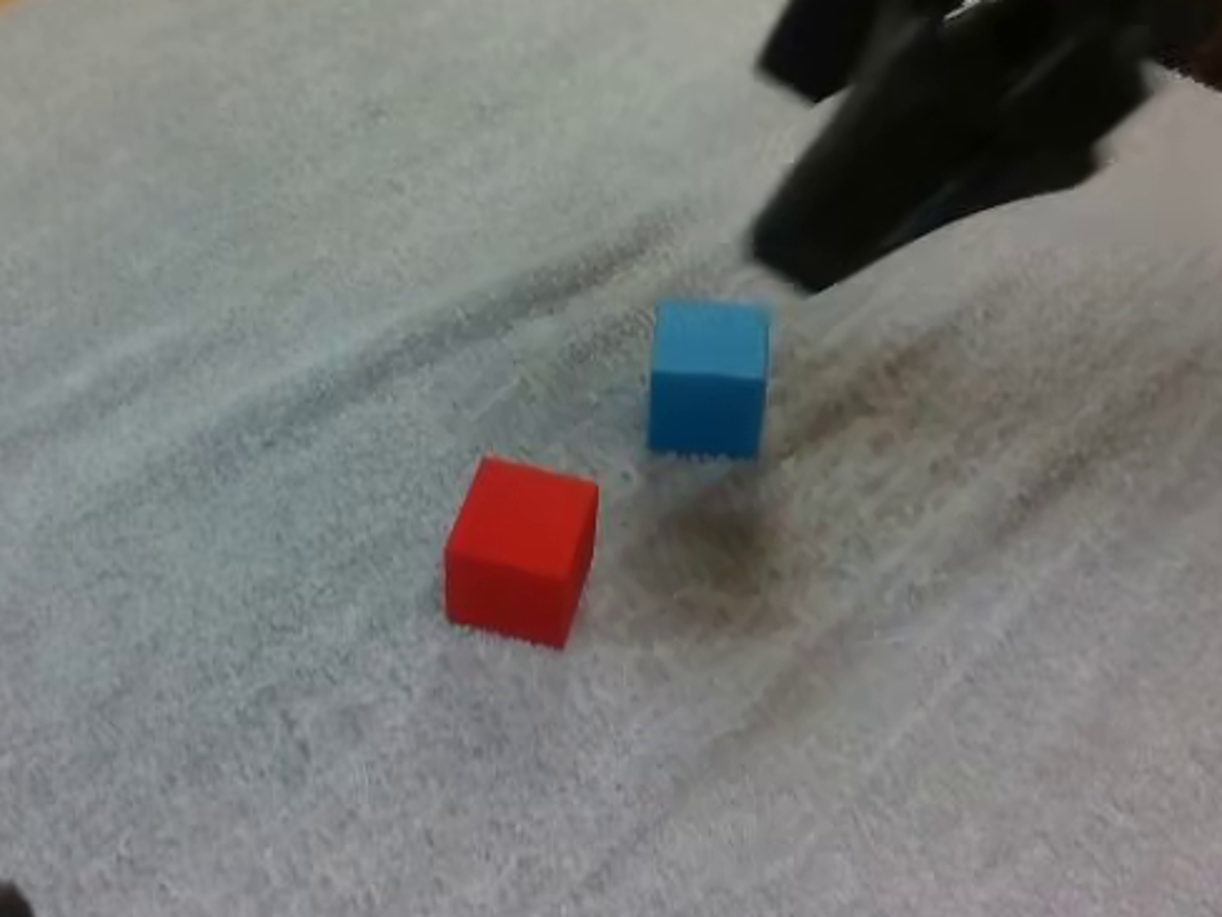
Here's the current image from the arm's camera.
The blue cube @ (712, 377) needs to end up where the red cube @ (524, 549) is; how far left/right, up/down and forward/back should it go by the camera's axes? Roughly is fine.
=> 0.06 m to the left, 0.05 m down, 0.05 m back
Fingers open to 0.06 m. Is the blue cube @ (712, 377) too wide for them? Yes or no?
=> no
